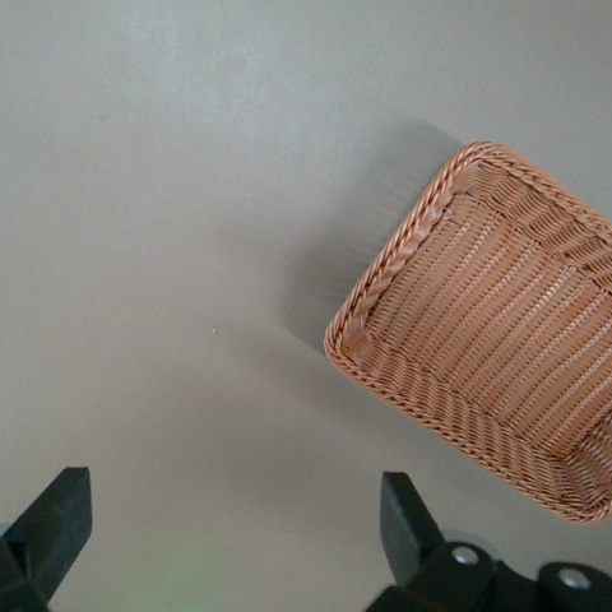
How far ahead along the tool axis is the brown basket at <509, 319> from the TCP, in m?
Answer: 0.347 metres.
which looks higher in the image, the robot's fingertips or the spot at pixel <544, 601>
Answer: The robot's fingertips.
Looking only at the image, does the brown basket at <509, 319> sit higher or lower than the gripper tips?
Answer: Higher.
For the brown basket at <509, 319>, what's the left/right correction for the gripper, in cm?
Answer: 25.9 centimetres to the right.
